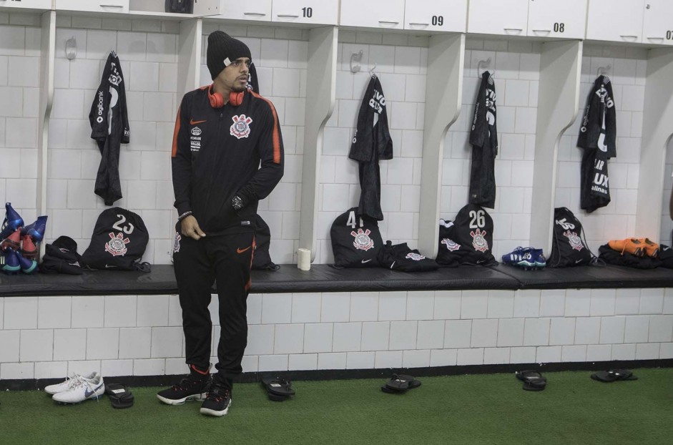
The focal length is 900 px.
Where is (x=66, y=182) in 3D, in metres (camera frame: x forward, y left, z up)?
(4.76, 1.42, 0.21)

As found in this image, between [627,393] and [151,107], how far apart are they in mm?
2890

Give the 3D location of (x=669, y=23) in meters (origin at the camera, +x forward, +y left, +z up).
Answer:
(5.22, -1.93, 1.15)

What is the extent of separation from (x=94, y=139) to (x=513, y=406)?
2497mm

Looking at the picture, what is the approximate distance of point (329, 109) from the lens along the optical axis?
4723mm

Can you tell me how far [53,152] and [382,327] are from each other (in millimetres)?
1943

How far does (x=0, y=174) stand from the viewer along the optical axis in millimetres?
4648

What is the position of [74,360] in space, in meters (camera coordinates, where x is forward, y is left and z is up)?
(4.22, 1.22, -0.64)

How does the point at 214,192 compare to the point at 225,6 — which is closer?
the point at 214,192

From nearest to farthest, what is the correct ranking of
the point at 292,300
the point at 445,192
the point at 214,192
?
the point at 214,192
the point at 292,300
the point at 445,192

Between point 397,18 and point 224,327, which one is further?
point 397,18

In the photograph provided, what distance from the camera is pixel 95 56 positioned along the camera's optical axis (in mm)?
4719

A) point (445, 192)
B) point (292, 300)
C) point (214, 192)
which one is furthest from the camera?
point (445, 192)

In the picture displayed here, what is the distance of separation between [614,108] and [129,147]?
9.53 feet

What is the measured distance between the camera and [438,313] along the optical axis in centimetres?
476

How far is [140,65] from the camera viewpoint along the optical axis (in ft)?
15.7

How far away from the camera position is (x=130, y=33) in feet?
15.6

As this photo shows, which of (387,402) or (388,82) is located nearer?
(387,402)

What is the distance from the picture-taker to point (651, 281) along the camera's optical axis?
16.6ft

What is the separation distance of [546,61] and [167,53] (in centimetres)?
222

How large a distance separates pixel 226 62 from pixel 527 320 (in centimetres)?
221

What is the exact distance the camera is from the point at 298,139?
508 cm

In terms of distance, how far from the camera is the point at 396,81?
522cm
